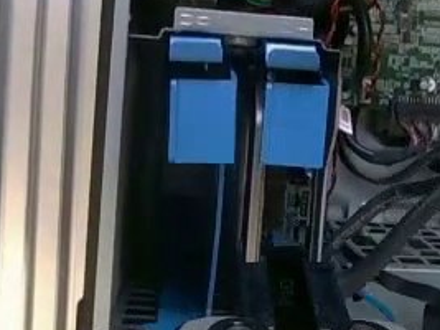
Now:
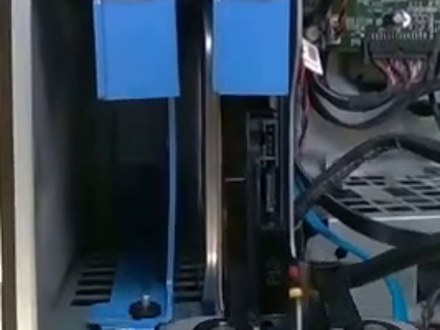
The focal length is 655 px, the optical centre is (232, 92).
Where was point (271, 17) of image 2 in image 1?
[312, 103]
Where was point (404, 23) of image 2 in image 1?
[429, 89]
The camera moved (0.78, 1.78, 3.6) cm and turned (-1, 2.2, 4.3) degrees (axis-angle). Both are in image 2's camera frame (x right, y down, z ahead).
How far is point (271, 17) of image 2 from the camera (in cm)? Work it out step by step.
Match in image 1: (312, 103)
Lens distortion: small
Without the rotation = (312, 103) rotated by (1, -2.2, -4.3) degrees = (287, 86)
Shift in y = 86 - 17 = 69 px
Pixels from centre = 86 - 92 = -6 px
Depth = (focal length * move down - pixels from centre * move ahead) / shift = (655 * 1.78 - (-6) * 3.6) / 69 = (1165.9 - (-21.6)) / 69 = 1187.5 / 69 = 17.2 cm
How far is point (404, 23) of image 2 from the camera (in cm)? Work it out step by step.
Match in image 1: (429, 89)
Lens distortion: small
Without the rotation = (429, 89) rotated by (1, -2.2, -4.3) degrees = (401, 64)
Shift in y = 64 - 23 = 41 px
Pixels from centre = 64 - 92 = -28 px
Depth = (focal length * move down - pixels from centre * move ahead) / shift = (655 * 1.78 - (-28) * 3.6) / 41 = (1165.9 - (-100.8)) / 41 = 1266.7 / 41 = 30.9 cm
